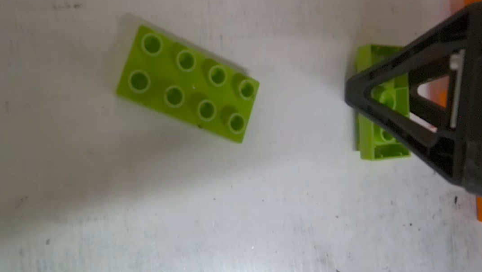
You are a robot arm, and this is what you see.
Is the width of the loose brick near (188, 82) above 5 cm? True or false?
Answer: false
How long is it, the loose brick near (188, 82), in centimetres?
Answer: 6.3
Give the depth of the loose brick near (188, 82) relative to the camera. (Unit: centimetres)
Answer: 13.9
